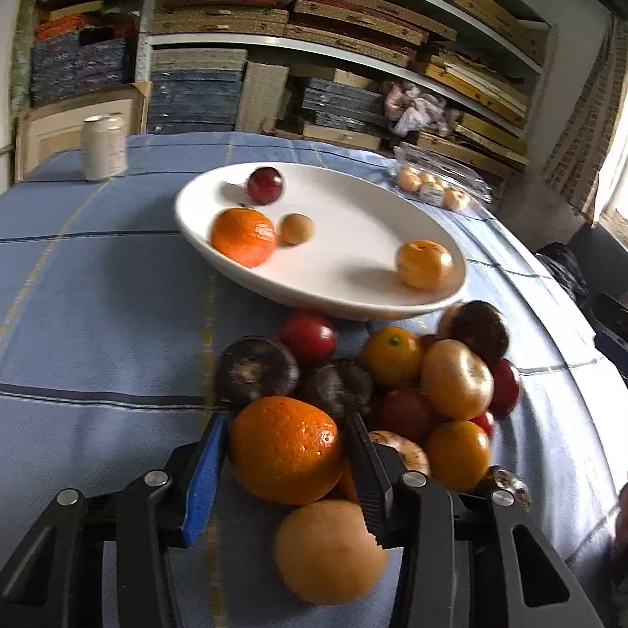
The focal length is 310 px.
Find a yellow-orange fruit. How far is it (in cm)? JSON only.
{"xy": [424, 264], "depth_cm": 21.0}
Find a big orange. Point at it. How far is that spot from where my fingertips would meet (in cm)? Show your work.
Where the fingertips would meet: at (286, 421), depth: about 13.1 cm
Big orange: at (285, 449), depth: about 10.3 cm
Ahead = object depth - fingertip depth = 10.3 - 13.1 = -2.8 cm
Right of the fingertips: about 0.0 cm
Down from the fingertips: about 0.3 cm
Total distance = sqrt(ahead^2 + right^2 + down^2) = sqrt((-2.8)^2 + 0.0^2 + 0.3^2) = 2.8 cm
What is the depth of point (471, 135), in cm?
100.9
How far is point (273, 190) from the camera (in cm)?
27.7
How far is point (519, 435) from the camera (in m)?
0.167
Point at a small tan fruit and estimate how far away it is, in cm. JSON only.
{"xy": [296, 228], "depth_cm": 23.3}
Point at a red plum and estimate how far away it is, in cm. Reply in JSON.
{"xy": [265, 185], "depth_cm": 27.2}
